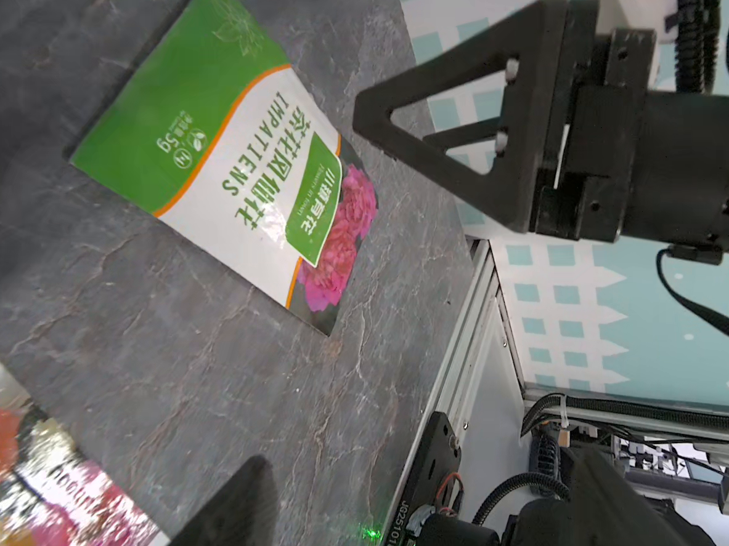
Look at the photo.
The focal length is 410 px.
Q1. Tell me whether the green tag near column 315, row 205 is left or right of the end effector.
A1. left

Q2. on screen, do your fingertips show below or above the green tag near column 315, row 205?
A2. below

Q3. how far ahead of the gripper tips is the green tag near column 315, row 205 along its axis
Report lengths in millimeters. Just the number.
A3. 156

